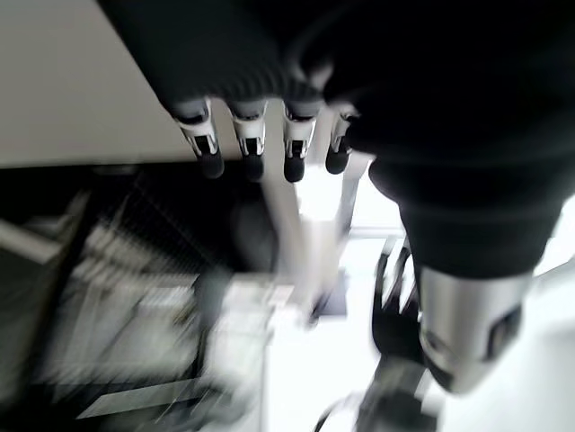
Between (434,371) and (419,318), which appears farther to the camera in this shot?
(419,318)

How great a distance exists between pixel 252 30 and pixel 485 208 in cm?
7.2

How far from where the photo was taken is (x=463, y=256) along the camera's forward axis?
7.5 centimetres

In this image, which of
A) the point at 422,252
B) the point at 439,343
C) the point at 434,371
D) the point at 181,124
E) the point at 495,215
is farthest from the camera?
the point at 434,371

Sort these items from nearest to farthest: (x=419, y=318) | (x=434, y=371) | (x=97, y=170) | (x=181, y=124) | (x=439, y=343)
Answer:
(x=181, y=124) → (x=439, y=343) → (x=434, y=371) → (x=419, y=318) → (x=97, y=170)

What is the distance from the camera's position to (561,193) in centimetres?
7.3

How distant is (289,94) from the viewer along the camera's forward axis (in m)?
0.094

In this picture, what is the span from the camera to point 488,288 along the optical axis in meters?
0.088

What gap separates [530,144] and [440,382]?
7.77 inches

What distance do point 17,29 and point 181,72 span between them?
0.851ft

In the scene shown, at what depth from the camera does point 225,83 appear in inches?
3.66

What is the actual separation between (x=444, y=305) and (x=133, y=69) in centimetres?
30.9

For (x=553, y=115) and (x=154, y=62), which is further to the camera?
(x=154, y=62)

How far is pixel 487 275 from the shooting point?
0.081m

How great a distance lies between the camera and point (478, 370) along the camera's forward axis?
0.171 metres

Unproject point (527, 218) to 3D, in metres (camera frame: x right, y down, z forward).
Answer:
(0.051, -0.003, 0.061)

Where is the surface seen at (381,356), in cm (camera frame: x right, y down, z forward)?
(9.8, 13.8, 31.4)

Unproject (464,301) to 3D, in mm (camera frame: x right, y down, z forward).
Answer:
(71, 29, 117)

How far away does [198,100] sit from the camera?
4.30 inches

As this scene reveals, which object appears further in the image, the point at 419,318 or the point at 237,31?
the point at 419,318

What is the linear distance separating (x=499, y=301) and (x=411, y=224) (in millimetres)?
60

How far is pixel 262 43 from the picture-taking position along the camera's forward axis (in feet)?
0.253

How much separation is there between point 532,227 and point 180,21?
10.0cm
